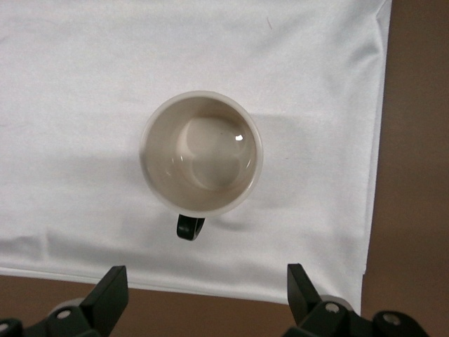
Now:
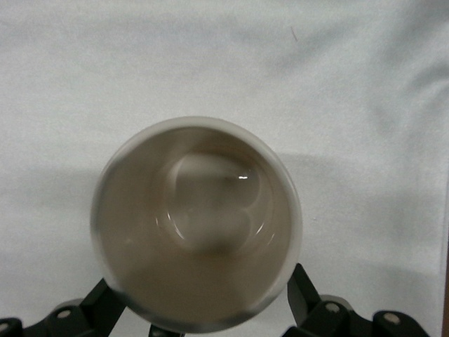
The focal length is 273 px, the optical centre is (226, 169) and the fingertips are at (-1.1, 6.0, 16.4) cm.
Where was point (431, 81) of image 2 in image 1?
[363, 56]
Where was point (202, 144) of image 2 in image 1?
[203, 111]
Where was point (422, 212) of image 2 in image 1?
[357, 148]
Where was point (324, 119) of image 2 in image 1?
[292, 86]
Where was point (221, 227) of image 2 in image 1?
[219, 168]
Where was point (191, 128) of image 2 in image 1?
[197, 98]
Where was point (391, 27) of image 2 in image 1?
[338, 16]
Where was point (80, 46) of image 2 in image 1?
[111, 38]
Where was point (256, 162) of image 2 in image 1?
[242, 122]
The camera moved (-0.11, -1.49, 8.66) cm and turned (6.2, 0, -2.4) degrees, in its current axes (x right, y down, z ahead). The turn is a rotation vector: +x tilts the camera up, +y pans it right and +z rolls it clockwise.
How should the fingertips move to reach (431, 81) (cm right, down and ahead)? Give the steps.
In image 1: (363, 56)
Lens distortion: small
With the camera's turn undone = (363, 56) rotated by (-6.2, 0, 2.4) degrees = (362, 95)
Disparity in x = 362 − 431 = -69 px
Pixels from centre = 362 − 226 = 136 px
Depth = (focal length × move right − pixels from centre × move ahead) / disparity = (273 × (-0.11) − 136 × 8.66) / (-69) = (-30.03 − 1177.76) / (-69) = -1207.79 / (-69) = 17.5 cm
Right of the camera ≈ 13.3 cm
Down from the camera ≈ -5.8 cm
Offset = (right, down, depth) − fingertips = (13.3, -5.8, 17.5) − (-1.1, 6.0, 16.4) = (14.4, -11.8, 1.1) cm
Is that point where the fingertips would close? no
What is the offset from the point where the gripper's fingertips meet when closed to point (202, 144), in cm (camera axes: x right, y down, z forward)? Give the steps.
In image 1: (203, 111)
Lens distortion: small
With the camera's turn undone = (203, 111) rotated by (-6.2, 0, 2.4) degrees = (205, 140)
Disparity in y = 140 − 144 = -4 px, too small to triangulate
Depth by eye ≈ 18.2 cm
Right of the camera = (x − centre x) × depth / focal length = (202 − 226) × 18.2 / 273 = -1.6 cm
Down from the camera = (y − centre y) × depth / focal length = (144 − 169) × 18.2 / 273 = -1.7 cm
Offset = (right, down, depth) − fingertips = (-1.6, -1.7, 18.2) − (-1.1, 6.0, 16.4) = (-0.5, -7.7, 1.8) cm
Is that point where the fingertips would close? no
